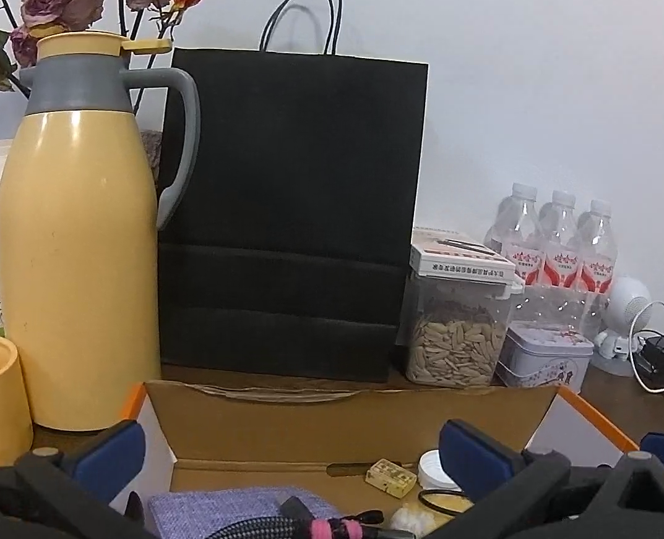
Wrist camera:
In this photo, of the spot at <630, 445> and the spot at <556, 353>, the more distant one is the spot at <556, 353>.
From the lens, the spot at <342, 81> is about 0.418 m away.
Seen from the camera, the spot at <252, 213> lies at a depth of 0.443 m.
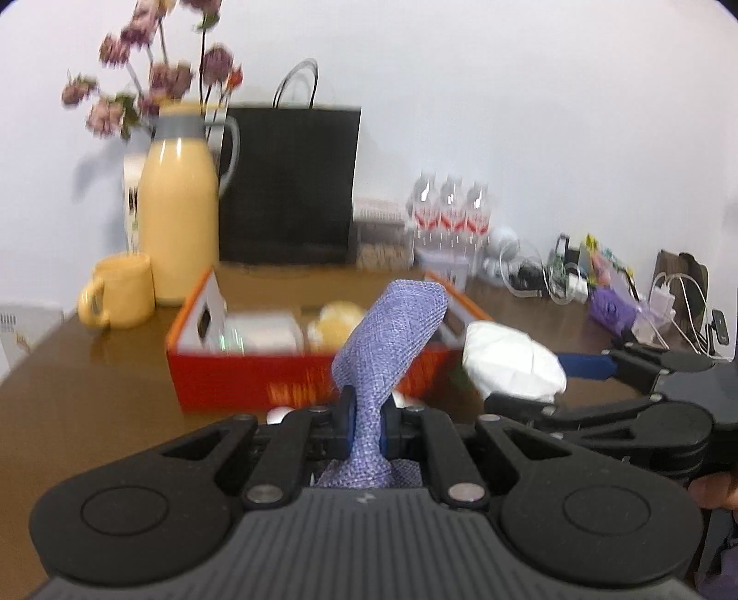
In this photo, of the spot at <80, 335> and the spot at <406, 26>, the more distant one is the spot at <406, 26>.
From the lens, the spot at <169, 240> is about 0.447 m away.
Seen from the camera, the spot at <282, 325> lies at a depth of 0.378 m.
